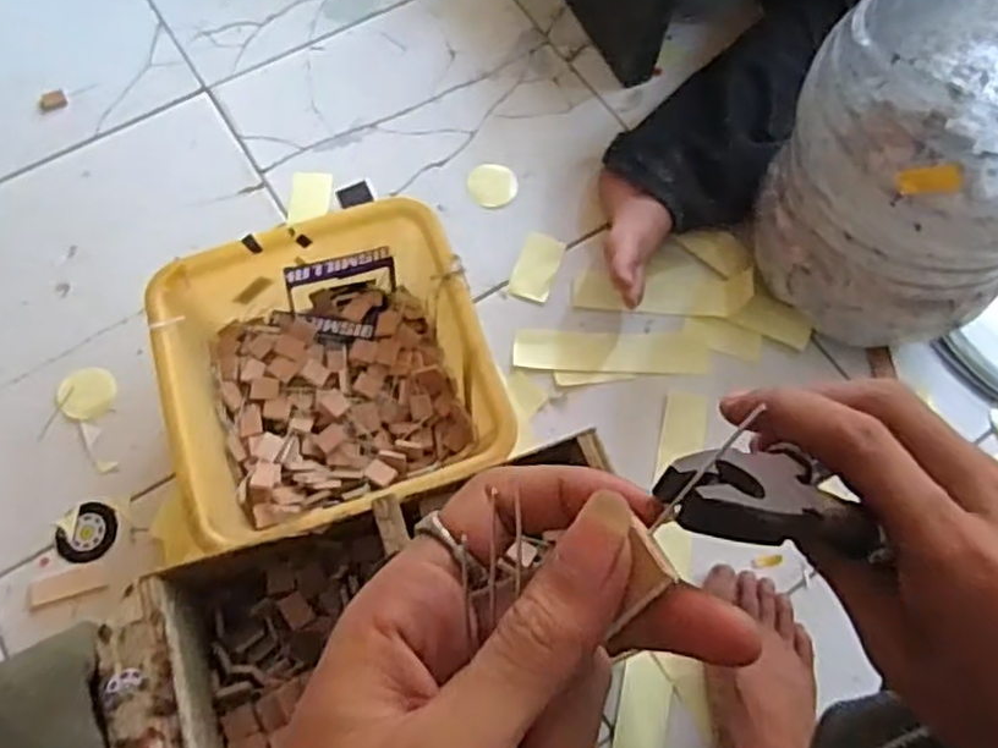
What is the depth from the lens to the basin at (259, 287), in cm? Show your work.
Opposite edges: (163, 424), (479, 318)
Actual size parallel to the image plane ~ 31.2 cm
Apparent size = sqrt((479 - 163)**2 + (424 - 318)**2) = 333 px
Focal length ~ 820 px
Depth = focal length * actual size / apparent size = 820 * 31.2 / 333 = 76.8 cm
